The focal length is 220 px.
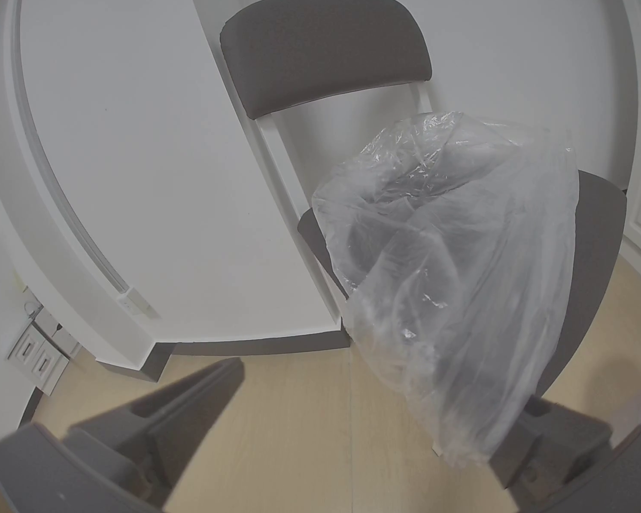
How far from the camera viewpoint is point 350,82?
309mm

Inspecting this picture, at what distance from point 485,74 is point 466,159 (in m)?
0.478

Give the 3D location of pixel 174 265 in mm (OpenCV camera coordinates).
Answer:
(-369, 25, 510)

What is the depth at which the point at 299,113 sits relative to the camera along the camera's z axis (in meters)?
0.520

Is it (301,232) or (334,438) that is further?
(334,438)

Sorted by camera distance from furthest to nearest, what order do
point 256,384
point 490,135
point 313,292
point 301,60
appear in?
point 256,384 > point 313,292 > point 301,60 > point 490,135

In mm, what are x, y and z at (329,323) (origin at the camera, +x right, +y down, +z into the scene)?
(21, 179, 576)

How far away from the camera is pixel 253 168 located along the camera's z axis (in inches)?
13.72

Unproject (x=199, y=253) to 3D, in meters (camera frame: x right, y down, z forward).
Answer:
(-0.275, -0.007, 0.472)

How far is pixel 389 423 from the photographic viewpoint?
419mm

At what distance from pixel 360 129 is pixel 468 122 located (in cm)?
36.1

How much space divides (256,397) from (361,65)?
838mm

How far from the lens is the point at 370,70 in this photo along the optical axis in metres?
0.306

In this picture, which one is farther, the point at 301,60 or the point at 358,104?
the point at 358,104

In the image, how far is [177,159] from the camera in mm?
346

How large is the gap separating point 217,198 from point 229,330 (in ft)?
1.416

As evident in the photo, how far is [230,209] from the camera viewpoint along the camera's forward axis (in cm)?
39.8

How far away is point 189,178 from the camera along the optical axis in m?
0.367

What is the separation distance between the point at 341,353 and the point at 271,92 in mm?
636

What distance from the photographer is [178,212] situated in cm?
41.3

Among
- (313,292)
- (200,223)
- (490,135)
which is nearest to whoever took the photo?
(490,135)

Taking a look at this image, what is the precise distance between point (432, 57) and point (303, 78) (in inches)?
15.86

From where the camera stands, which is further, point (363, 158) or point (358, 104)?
point (358, 104)
